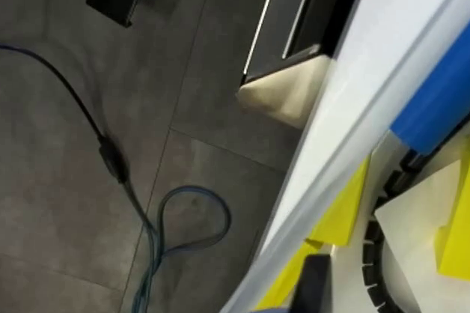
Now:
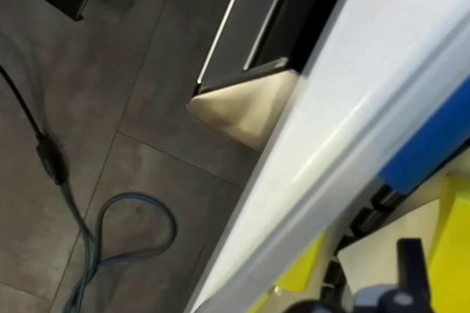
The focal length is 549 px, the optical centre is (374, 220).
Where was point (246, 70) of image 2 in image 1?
[284, 58]
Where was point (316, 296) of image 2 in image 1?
[359, 252]
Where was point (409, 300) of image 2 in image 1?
on the gripper
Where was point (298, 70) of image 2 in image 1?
[329, 54]
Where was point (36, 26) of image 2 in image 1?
[90, 36]
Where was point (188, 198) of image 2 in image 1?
[239, 187]
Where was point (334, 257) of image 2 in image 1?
[372, 216]
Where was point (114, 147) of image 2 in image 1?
[168, 144]
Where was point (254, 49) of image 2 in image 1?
[290, 38]
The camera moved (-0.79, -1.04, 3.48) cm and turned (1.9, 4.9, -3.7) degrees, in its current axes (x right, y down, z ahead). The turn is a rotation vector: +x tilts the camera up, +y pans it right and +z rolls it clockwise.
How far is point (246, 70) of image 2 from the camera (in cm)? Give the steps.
Same point in image 1: (284, 58)
Lens distortion: small
Corrected for the turn = (284, 58) rotated by (-1.9, -4.9, 3.7) degrees = (246, 68)
Disparity in y = 68 − 70 = -2 px, too small to triangulate
Depth by eye ≈ 25.6 cm
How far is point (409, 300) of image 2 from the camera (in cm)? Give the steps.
Same point in image 1: it moves with the camera, so can't triangulate
Depth by eye ≈ 12.7 cm
